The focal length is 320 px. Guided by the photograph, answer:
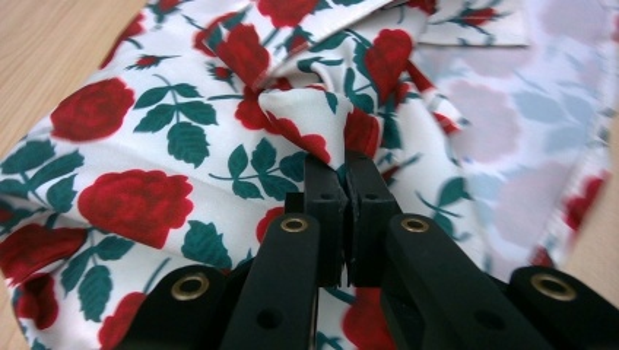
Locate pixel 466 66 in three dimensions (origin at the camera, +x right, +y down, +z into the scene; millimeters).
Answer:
(82, -57, 165)

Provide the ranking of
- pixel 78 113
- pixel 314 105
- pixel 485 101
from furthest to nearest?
pixel 485 101 > pixel 78 113 > pixel 314 105

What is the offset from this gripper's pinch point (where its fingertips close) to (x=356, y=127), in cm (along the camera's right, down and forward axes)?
(0.9, -2.1, 1.2)

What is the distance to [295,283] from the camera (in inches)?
2.24

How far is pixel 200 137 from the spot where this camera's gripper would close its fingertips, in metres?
0.057

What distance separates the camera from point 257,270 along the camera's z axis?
0.198 feet

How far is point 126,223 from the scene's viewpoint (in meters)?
0.119

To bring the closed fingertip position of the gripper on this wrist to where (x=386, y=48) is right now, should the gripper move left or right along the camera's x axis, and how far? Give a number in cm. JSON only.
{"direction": "right", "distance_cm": 2.5}

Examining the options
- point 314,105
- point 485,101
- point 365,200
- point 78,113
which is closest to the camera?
point 365,200

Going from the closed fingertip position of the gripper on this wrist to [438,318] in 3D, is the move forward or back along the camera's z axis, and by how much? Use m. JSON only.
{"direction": "back", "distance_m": 0.059}

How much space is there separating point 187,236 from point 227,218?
0.015 meters

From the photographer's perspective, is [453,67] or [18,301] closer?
[18,301]

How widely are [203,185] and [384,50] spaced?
9.8cm

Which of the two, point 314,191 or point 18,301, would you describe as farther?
point 18,301

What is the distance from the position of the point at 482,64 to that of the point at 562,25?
0.150 feet

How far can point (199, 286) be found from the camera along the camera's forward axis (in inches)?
2.43

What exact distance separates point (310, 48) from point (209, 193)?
7.6cm

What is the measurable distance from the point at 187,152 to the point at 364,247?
7.9 centimetres

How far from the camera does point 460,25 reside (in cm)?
17.2

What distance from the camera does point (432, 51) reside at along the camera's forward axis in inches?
6.75

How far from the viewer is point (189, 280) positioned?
0.206 ft

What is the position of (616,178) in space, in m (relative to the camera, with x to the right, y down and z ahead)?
(0.128, 0.001, 0.132)

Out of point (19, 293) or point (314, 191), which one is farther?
point (19, 293)

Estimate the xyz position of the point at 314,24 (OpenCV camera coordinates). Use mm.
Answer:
(2, -69, 143)

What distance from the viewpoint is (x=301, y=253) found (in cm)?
6.5

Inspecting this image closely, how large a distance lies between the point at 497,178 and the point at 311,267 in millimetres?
107

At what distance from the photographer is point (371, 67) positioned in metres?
0.140
